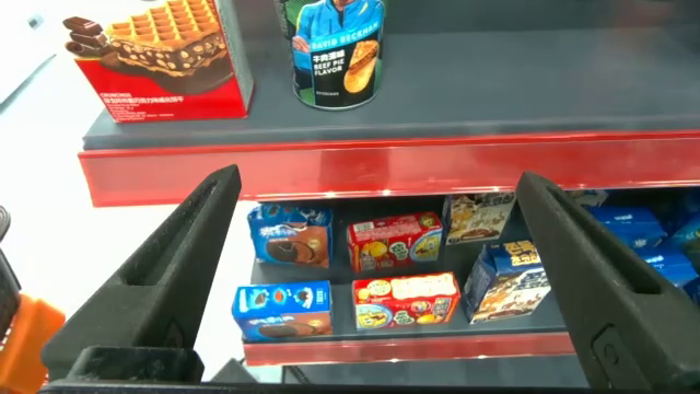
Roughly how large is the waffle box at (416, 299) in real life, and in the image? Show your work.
Real size ≈ 14.2 cm
Edge pixels: (355, 305), (459, 296)
Apparent size = √((459 - 355)² + (305 - 296)²) = 104 px
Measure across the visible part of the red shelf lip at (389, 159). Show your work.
Real size ≈ 3.8 cm
Edge pixels: (389, 139), (391, 195)
Apparent size = √((391 - 389)² + (195 - 139)²) = 56 px
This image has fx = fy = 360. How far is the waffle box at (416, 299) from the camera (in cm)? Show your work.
Depth = focal length × real size / apparent size = 360 × 14.2 / 104 = 49.2 cm
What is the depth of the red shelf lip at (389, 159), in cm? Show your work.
Depth = focal length × real size / apparent size = 360 × 3.8 / 56 = 24.4 cm
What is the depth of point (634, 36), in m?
0.301
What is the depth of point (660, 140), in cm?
22.6
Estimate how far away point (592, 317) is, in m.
0.085
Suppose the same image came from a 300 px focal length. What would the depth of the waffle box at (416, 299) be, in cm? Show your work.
Depth = focal length × real size / apparent size = 300 × 14.2 / 104 = 41.0 cm
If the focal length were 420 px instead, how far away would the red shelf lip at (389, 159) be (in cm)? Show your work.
Depth = focal length × real size / apparent size = 420 × 3.8 / 56 = 28.5 cm
